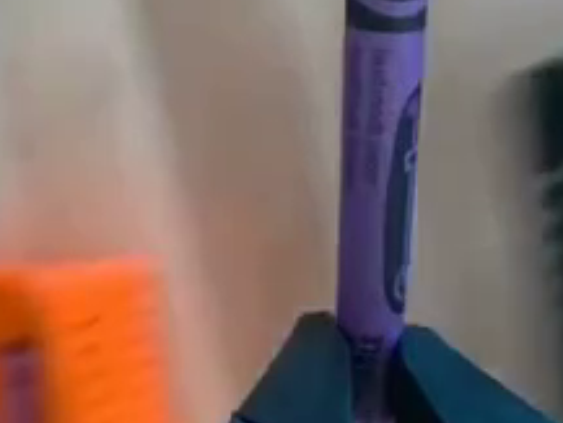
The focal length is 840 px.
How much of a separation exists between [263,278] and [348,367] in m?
0.145

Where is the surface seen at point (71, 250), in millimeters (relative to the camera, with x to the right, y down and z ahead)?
(-63, 12, 256)

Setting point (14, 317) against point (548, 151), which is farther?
point (14, 317)

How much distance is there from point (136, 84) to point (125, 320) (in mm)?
65

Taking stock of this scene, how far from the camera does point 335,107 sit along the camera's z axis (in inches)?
8.42

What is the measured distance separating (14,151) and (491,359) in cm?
15.1

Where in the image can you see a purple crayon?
[382, 136]

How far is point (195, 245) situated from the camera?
239mm

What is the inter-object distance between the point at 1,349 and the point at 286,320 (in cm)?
9.5

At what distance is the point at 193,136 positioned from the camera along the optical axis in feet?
0.758

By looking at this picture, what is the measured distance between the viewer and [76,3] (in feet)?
0.771

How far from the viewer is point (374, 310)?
0.314 feet

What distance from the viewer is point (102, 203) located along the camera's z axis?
0.811 ft

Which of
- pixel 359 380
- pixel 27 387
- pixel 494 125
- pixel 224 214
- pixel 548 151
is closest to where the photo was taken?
pixel 359 380

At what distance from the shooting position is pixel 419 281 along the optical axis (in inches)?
8.53

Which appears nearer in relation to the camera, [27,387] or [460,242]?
[460,242]

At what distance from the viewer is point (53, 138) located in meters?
0.248

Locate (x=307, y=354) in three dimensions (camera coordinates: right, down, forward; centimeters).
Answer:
(0.3, 1.6, 9.3)
